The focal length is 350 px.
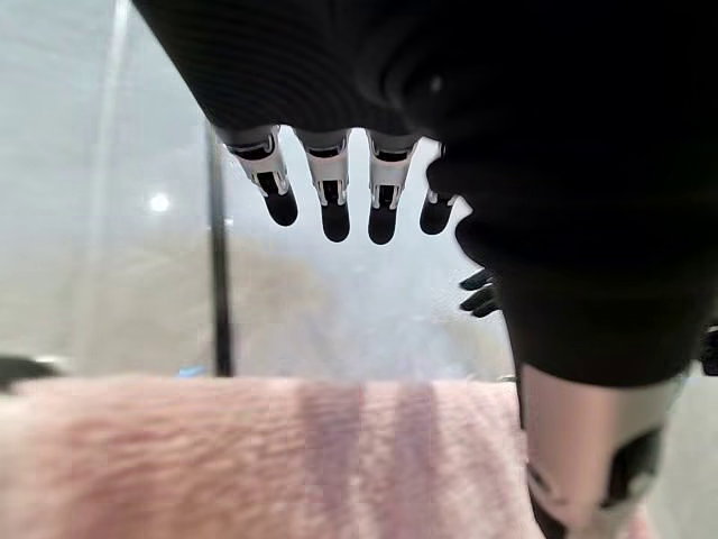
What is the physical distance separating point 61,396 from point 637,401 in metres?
0.123

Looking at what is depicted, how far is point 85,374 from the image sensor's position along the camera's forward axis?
103 mm

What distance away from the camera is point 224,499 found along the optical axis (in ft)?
0.321

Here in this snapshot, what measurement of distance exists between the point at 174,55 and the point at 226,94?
12 mm

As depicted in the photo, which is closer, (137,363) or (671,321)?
(671,321)

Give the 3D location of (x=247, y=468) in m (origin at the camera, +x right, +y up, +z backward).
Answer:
(-0.036, -0.054, -0.105)

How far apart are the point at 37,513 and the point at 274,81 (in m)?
0.103

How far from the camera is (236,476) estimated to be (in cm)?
10.2

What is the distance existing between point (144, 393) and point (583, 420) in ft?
0.349

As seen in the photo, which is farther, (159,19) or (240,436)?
(240,436)

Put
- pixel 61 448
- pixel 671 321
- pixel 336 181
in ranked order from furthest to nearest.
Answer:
pixel 336 181 > pixel 61 448 > pixel 671 321

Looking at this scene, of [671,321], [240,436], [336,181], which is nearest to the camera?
[671,321]

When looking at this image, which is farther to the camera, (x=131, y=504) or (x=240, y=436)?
(x=240, y=436)

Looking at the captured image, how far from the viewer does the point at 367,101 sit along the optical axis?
0.075 m

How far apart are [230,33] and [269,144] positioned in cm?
5.1

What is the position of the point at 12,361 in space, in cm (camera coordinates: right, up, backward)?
(-9.8, -2.0, -9.7)

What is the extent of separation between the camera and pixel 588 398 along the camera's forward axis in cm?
6.5

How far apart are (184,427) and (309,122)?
0.289 feet

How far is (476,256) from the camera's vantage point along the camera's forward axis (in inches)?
2.61

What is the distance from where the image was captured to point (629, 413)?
2.55 inches

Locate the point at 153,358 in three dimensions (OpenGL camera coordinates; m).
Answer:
(-0.070, -0.023, -0.116)

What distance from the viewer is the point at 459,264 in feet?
1.045

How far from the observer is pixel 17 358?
3.83 inches
